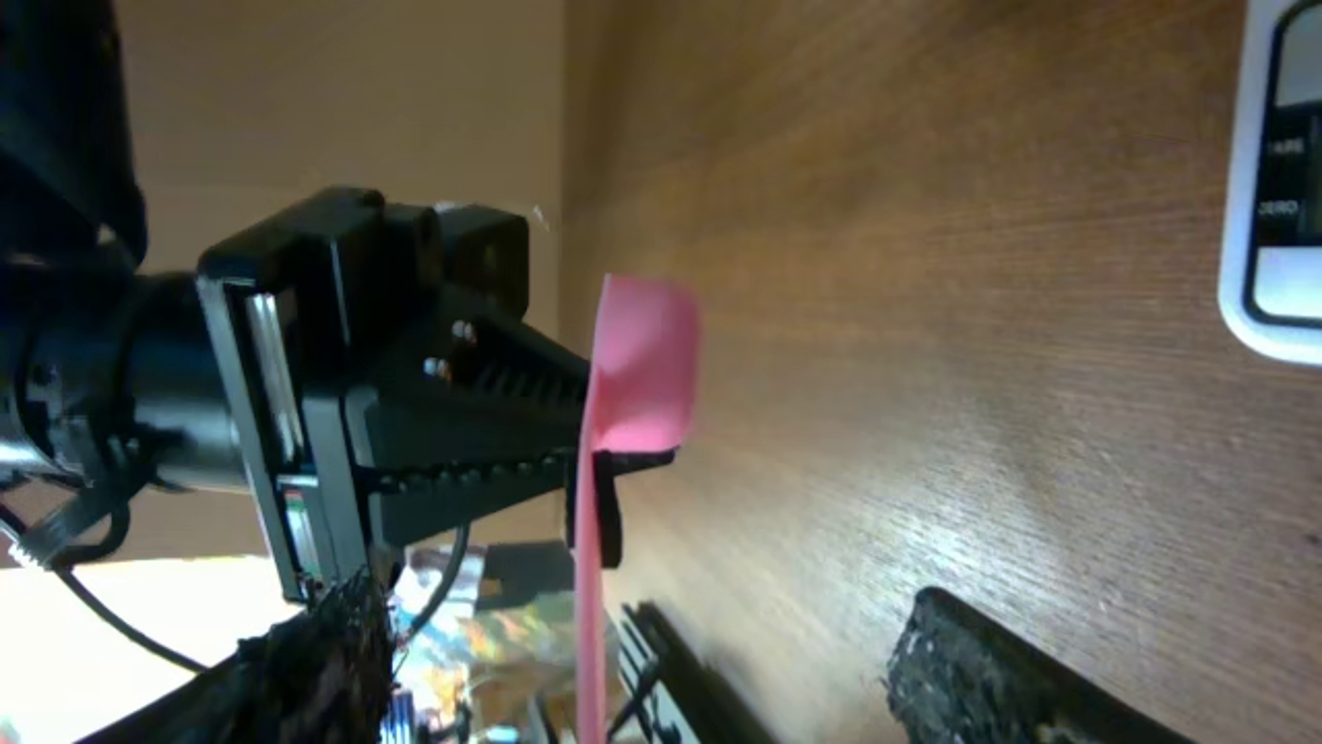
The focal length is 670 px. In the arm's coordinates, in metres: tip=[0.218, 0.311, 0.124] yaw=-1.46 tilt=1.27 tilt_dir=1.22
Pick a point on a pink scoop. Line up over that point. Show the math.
Pink scoop: pixel (645, 342)
Spot straight below the gripper: (1268, 544)
Error right in the picture ≈ -0.060 m
Error up in the picture ≈ 0.043 m
Picture right, in the arm's axes = (cos(yaw), sin(yaw)) = (cos(-1.46), sin(-1.46)) = (0.111, -0.994)
Picture up, in the arm's axes = (-sin(yaw), cos(yaw)) = (0.994, 0.111)
Move = error right · picture right + error up · picture up = -0.060 · (0.111, -0.994) + 0.043 · (0.994, 0.111) = (0.036, 0.064) m
Goal = tip + move = (0.218, 0.311) + (0.036, 0.064) = (0.254, 0.375) m
Distance to move = √(0.036² + 0.064²) = 0.073 m
Lined up before the move (within 0.02 m)? 0.073 ≥ 0.02, so no
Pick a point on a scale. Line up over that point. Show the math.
Scale: pixel (1273, 195)
Spot straight below the gripper: (1268, 544)
Error right in the picture ≈ 0.011 m
Error up in the picture ≈ 0.068 m
Picture right, in the arm's axes = (cos(yaw), sin(yaw)) = (cos(-1.46), sin(-1.46)) = (0.111, -0.994)
Picture up, in the arm's axes = (-sin(yaw), cos(yaw)) = (0.994, 0.111)
Move = error right · picture right + error up · picture up = 0.011 · (0.111, -0.994) + 0.068 · (0.994, 0.111) = (0.069, -0.003) m
Goal = tip + move = (0.218, 0.311) + (0.069, -0.003) = (0.287, 0.308) m
Distance to move = √(0.069² + (-0.003)²) = 0.069 m
Lined up before the move (within 0.02 m)? 0.069 ≥ 0.02, so no
